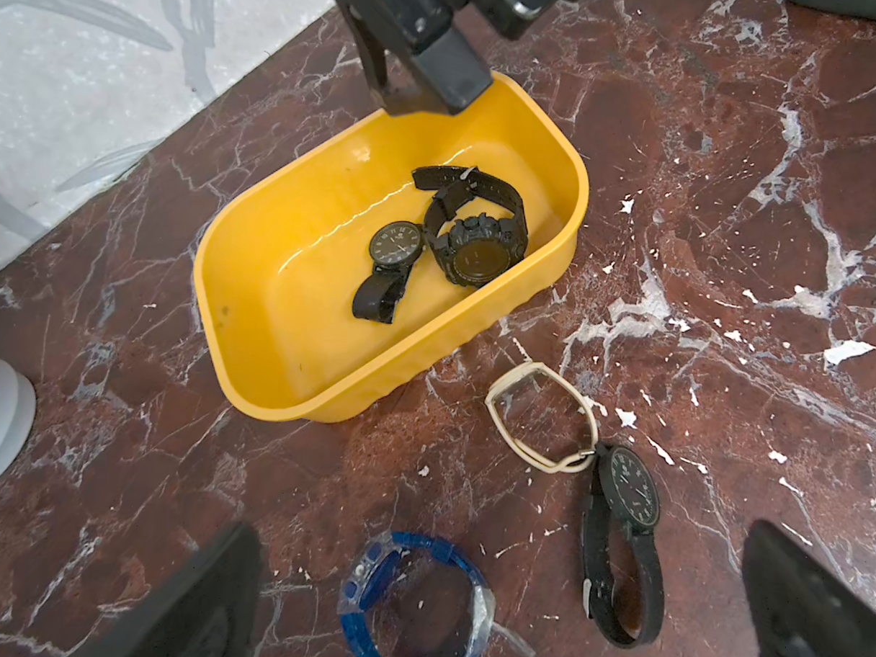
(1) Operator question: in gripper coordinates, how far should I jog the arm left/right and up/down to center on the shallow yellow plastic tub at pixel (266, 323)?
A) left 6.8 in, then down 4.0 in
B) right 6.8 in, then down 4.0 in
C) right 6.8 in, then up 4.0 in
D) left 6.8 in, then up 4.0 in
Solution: A
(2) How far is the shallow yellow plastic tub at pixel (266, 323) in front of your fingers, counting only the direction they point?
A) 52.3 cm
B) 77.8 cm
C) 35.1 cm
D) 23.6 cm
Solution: D
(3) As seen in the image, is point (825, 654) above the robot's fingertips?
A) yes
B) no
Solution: B
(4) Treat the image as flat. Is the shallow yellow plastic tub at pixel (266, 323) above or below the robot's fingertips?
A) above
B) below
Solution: A
